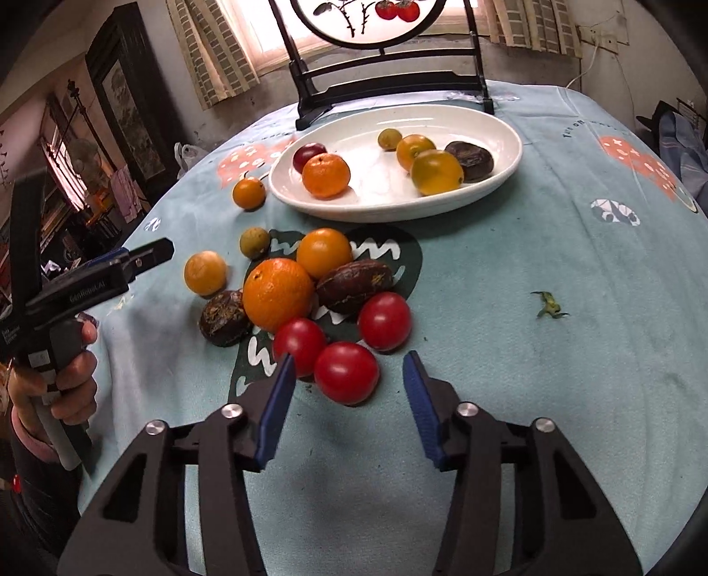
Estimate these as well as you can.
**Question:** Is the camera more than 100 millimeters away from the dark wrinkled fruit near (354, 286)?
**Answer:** Yep.

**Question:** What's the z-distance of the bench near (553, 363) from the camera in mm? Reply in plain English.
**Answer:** The bench near (553, 363) sits about 106 millimeters away.

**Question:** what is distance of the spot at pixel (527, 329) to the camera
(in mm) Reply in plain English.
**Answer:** Around 122 millimeters.

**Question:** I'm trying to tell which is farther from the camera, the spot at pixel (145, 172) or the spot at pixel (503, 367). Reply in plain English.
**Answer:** Looks like the spot at pixel (145, 172).

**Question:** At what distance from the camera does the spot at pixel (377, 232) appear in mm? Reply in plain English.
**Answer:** It's about 203 millimeters away.

